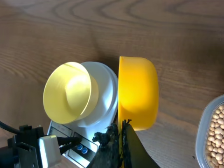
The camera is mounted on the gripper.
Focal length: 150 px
z offset the surface at (55, 10) from the yellow scoop @ (138, 94) = 40.4 cm
the surface at (197, 148) z-depth = 18.5 cm
camera depth of the surface at (149, 37) = 33.0 cm
